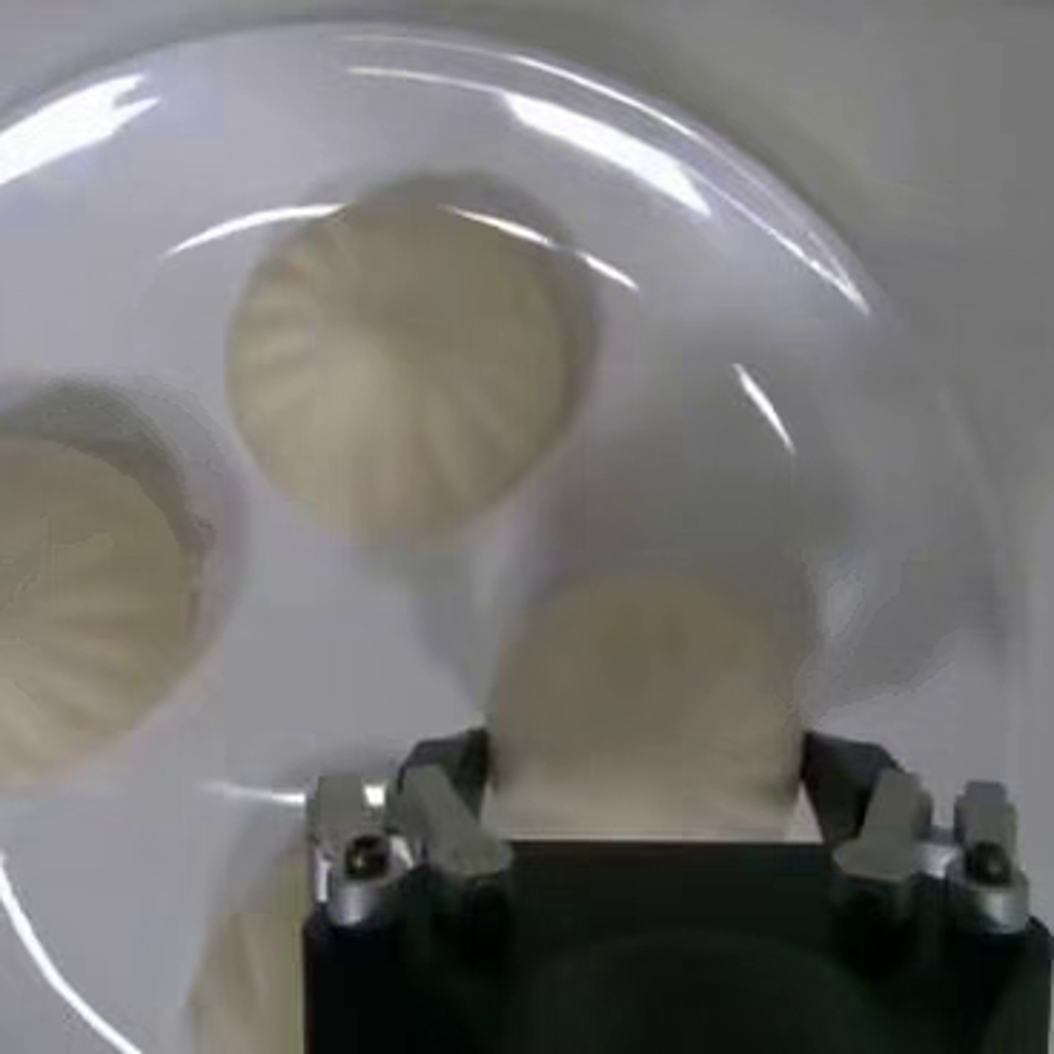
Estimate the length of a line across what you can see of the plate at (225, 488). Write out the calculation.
True size ≈ 18.0 cm
Opposite edges: (32, 105), (368, 769)
Size in pixels = sqrt((368 - 32)^2 + (769 - 105)^2) = 744 px
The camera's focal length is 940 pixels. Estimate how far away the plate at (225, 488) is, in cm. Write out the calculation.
Depth = focal length * true size / size in pixels = 940 * 18.0 / 744 = 22.7 cm
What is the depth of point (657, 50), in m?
0.25
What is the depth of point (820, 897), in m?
0.15
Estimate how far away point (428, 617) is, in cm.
24.6
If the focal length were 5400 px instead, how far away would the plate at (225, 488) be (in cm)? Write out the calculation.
Depth = focal length * true size / size in pixels = 5400 * 18.0 / 744 = 130.6 cm
